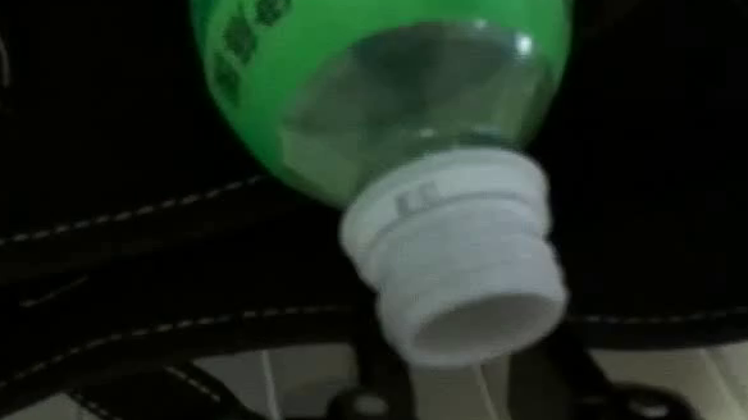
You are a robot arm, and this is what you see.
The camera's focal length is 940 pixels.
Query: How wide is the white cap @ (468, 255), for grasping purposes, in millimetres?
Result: 27mm.
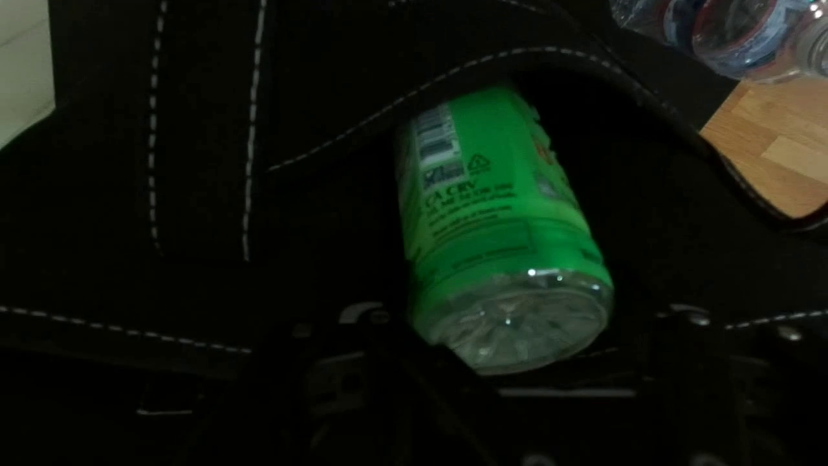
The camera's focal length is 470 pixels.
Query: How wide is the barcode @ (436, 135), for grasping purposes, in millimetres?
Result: 15mm.
